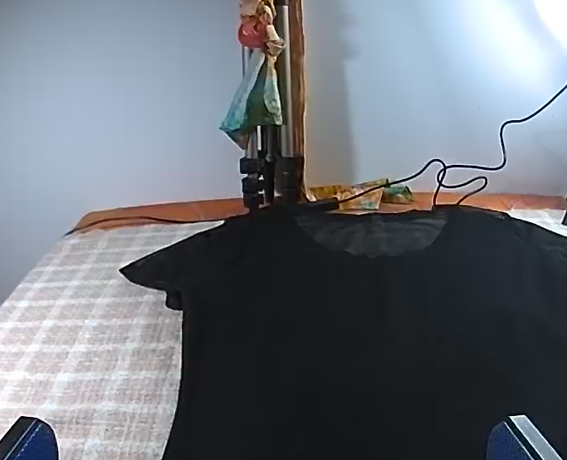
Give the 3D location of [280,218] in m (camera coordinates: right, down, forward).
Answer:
(-0.004, -0.014, 0.619)

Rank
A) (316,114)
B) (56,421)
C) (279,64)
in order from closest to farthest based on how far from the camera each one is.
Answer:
(56,421) < (279,64) < (316,114)

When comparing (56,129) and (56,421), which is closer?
(56,421)

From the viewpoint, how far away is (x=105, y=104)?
2.217 feet

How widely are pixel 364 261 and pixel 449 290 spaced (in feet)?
0.317

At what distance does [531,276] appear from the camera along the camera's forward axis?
471 mm

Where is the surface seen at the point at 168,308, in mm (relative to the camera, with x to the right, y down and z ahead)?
(-108, 73, 465)

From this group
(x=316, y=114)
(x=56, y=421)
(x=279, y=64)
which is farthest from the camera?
(x=316, y=114)

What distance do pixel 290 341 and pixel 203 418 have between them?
0.101 m

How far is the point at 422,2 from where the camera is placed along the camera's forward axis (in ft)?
2.014

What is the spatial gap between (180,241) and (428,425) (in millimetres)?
365

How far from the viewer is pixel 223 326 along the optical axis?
421 mm

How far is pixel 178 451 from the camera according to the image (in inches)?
11.81

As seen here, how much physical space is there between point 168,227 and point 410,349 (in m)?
0.378

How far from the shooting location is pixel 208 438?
12.26 inches

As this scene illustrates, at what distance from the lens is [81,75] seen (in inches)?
25.92

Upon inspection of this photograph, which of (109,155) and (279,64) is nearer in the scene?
(279,64)

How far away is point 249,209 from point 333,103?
185mm

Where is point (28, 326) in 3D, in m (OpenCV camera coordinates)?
(-0.250, 0.091, 0.449)

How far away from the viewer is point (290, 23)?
593 millimetres

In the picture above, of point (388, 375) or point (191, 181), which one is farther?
point (191, 181)

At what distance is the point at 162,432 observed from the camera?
0.321 m

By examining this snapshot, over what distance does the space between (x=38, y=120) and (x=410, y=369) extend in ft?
2.038
